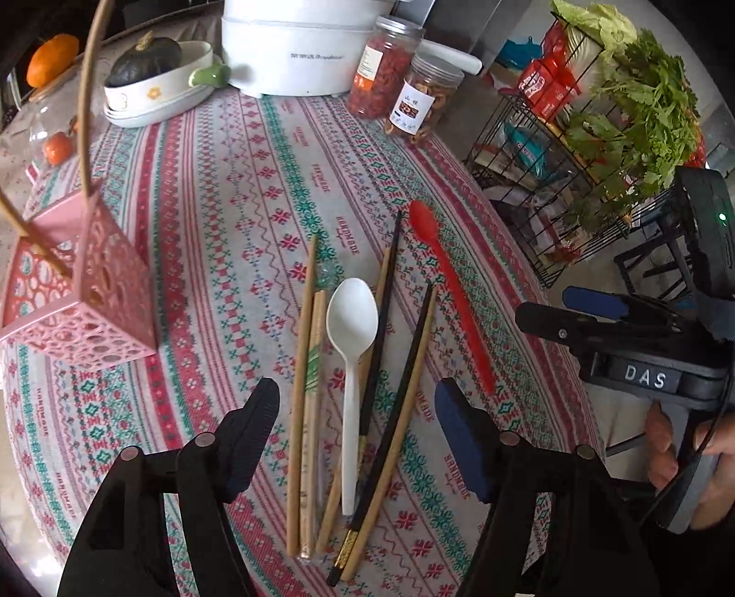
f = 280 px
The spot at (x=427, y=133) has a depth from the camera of 29.8 cm.
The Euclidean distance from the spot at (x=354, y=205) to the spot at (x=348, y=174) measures 4.2 cm.
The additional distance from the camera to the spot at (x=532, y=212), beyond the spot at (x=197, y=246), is 21.6 cm.
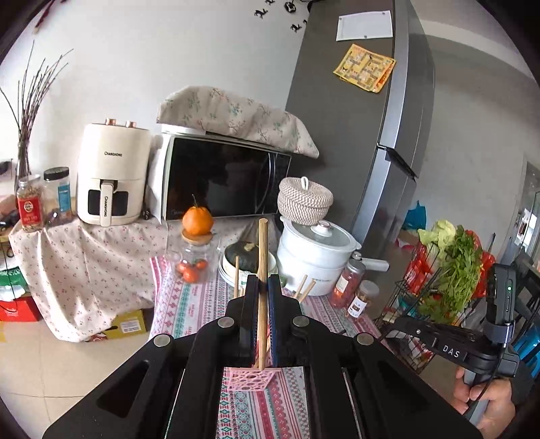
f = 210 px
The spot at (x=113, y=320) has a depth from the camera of 47.3 cm.
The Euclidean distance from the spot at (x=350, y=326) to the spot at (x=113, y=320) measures 71.4 cm.
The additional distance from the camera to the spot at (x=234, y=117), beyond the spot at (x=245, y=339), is 46.6 cm.
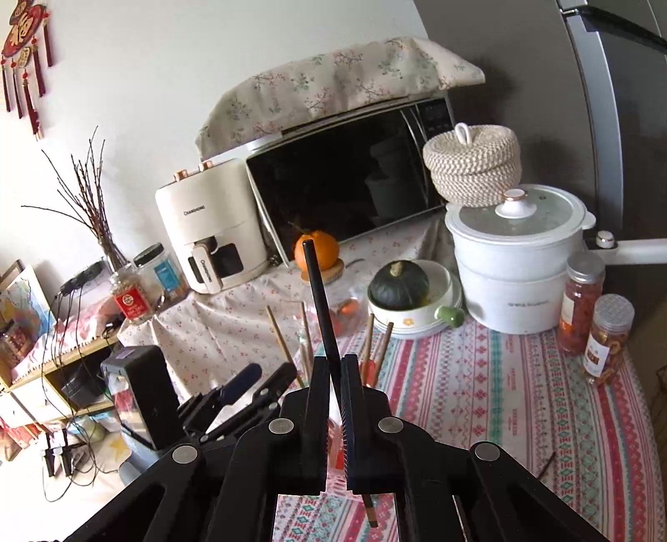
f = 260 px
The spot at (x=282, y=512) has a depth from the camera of 31.2 cm.
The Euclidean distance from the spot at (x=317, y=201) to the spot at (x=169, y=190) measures 35.2 cm.
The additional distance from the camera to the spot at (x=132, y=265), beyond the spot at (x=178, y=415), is 54.4 cm.
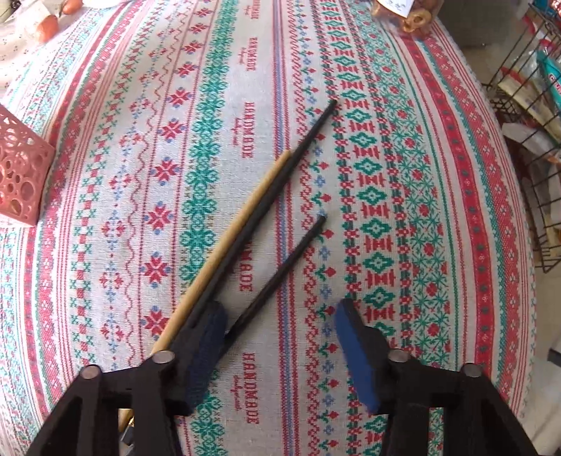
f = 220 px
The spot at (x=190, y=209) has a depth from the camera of 13.2 cm.
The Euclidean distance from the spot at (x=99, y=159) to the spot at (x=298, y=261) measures 14.9 cm.
